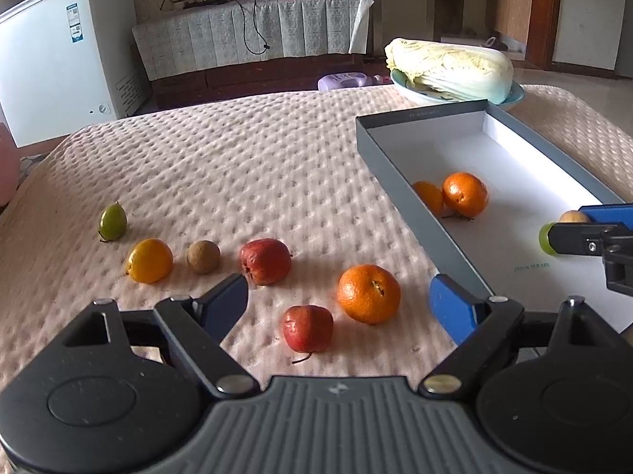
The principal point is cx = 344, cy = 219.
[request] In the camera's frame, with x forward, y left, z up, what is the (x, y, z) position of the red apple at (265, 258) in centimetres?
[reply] (22.8, 4.9, -4.0)
